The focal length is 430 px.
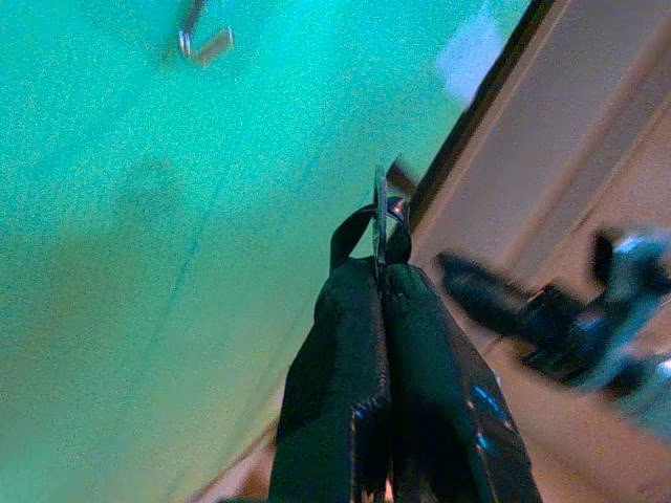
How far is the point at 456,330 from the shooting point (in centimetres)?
7.2

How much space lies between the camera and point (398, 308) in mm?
77

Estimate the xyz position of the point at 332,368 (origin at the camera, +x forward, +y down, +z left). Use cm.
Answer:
(6.4, 1.8, 0.1)

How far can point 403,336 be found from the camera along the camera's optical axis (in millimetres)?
70

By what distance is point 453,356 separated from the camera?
2.53 inches

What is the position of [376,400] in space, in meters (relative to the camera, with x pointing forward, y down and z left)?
(0.060, 0.021, -0.005)

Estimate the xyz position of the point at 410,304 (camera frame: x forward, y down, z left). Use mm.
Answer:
(76, 10, -13)

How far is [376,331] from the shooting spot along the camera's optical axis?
2.75 inches

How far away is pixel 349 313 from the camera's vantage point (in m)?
0.073

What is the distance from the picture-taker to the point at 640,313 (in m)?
0.262

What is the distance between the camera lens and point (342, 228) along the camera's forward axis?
10.1 cm

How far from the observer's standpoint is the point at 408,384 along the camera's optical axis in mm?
63
